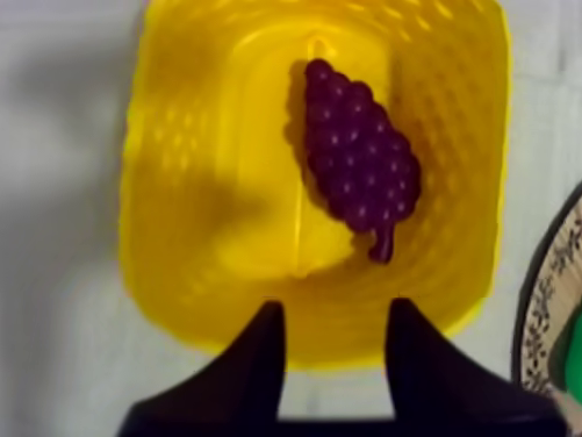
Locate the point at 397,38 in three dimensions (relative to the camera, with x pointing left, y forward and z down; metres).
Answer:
(-0.075, 0.297, -0.129)

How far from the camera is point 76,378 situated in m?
0.334

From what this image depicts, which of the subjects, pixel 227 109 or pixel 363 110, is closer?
pixel 363 110

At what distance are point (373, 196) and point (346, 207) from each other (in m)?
0.018

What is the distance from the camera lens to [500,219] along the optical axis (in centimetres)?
21.0

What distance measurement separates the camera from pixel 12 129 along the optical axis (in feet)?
1.047

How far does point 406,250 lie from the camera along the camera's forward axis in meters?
0.294

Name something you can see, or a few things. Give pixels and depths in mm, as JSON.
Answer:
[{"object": "yellow basket", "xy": [167, 222], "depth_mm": 259}]

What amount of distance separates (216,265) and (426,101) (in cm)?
18.0

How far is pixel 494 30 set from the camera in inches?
8.31

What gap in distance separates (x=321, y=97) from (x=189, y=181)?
0.101 m

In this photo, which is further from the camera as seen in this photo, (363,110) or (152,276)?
(363,110)

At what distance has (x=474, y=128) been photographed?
9.19 inches

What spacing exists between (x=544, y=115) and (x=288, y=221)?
22.4cm

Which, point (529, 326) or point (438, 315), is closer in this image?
point (438, 315)

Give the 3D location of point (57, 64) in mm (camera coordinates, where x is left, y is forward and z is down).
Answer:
(192, 315, -124)

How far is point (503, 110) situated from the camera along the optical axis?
208mm

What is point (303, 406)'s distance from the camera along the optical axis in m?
0.334
